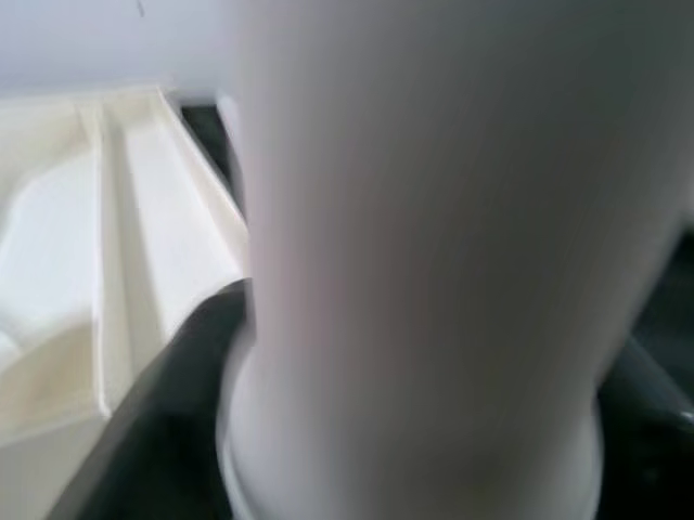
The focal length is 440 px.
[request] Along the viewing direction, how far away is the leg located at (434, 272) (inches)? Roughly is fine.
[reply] 2 in
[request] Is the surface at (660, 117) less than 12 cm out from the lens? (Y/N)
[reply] Y
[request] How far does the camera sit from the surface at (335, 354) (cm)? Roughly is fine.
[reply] 6 cm
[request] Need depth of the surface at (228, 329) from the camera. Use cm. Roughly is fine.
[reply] 7 cm
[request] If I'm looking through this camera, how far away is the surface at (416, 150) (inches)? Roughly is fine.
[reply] 2 in
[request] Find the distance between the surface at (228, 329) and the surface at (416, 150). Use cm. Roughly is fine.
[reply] 4 cm
